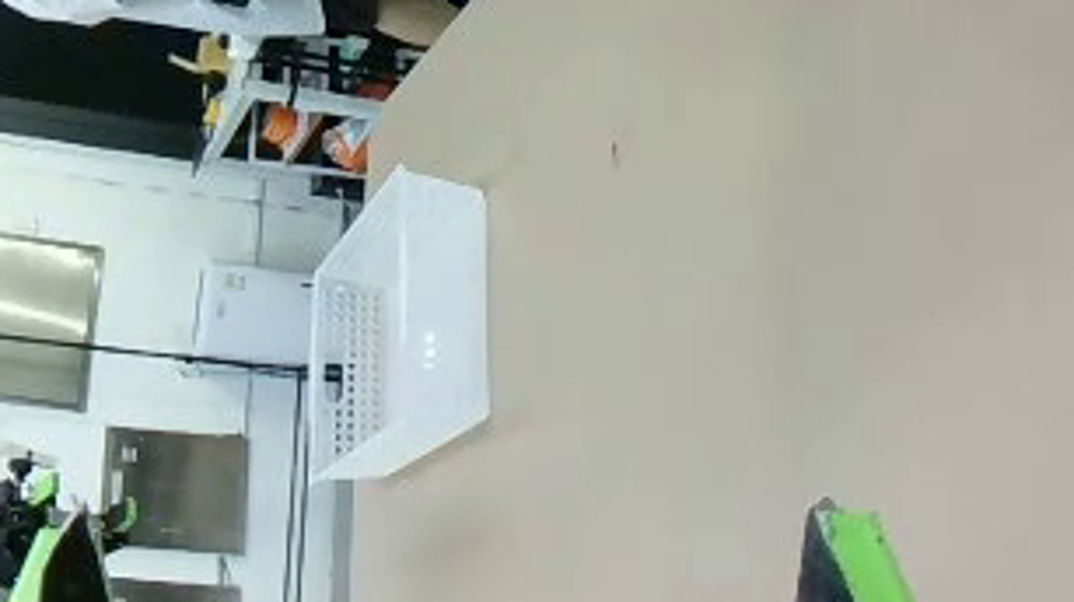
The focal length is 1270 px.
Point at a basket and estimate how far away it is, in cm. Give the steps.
Position in the image: (404, 383)
Opposite edges: (400, 173), (400, 467)
Size in the image = 467 - 173 = 294 px
Actual size ≈ 23.7 cm
Distance from the camera = focal length · actual size / size in the image = 1270 · 23.7 / 294 = 102.4 cm
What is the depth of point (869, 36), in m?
0.572
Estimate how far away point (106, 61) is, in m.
4.543
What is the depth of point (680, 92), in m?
0.738
